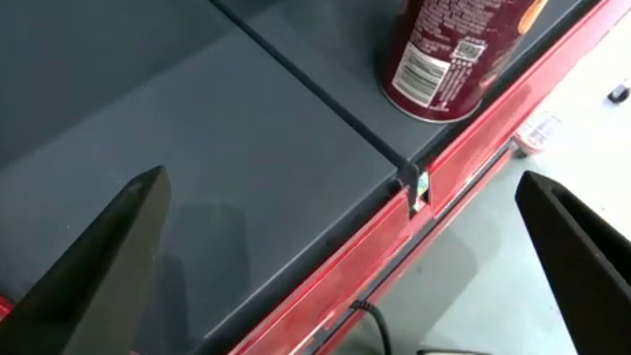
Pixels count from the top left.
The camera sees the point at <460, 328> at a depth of 1.178 metres.
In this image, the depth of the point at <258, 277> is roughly 0.210 metres.
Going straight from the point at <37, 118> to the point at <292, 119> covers 0.135 metres.
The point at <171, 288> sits 0.203 metres from the camera.
